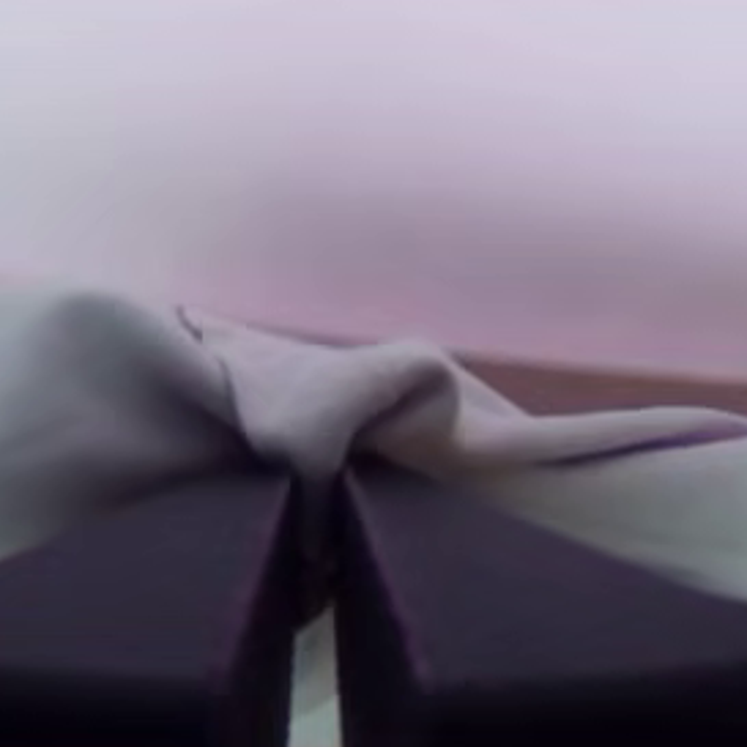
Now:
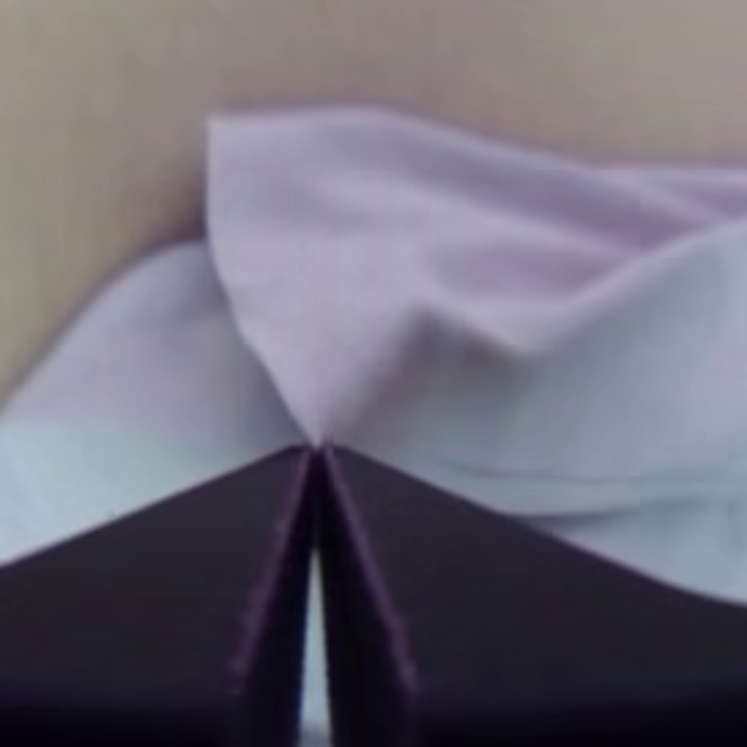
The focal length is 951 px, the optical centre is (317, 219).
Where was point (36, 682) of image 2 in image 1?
on the gripper
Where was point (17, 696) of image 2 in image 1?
on the gripper
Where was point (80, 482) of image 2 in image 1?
out of view
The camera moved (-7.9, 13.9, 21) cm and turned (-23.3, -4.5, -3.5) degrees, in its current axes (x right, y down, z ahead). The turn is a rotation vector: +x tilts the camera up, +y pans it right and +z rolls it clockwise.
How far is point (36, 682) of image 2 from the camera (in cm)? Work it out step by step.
Match in image 1: it moves with the camera, so can't triangulate
Depth by eye ≈ 3.9 cm
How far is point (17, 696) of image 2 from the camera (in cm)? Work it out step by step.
Match in image 1: it moves with the camera, so can't triangulate
Depth by eye ≈ 3.7 cm
